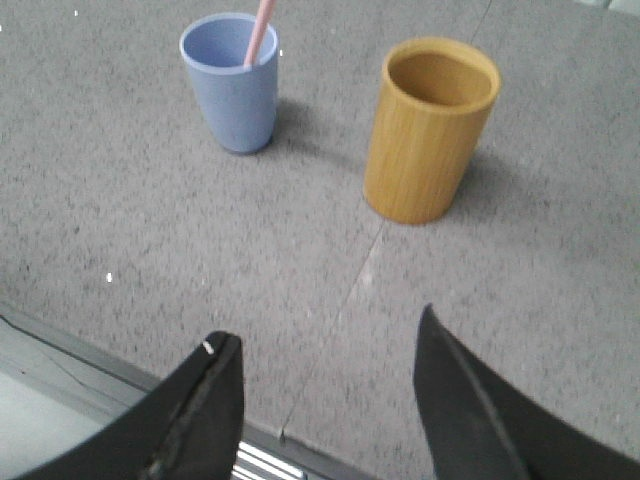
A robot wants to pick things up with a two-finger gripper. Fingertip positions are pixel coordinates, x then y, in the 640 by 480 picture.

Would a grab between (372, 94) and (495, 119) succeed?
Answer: Yes

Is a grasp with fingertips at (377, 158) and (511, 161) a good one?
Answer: No

